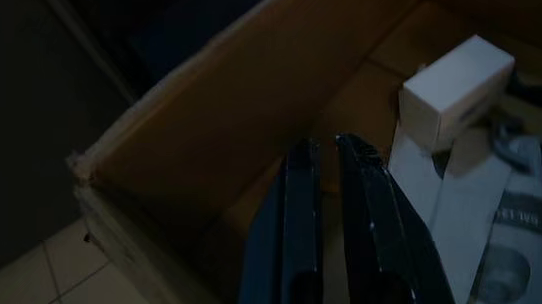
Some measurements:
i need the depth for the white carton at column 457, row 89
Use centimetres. around 34.9 centimetres
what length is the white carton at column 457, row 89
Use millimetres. around 112 millimetres
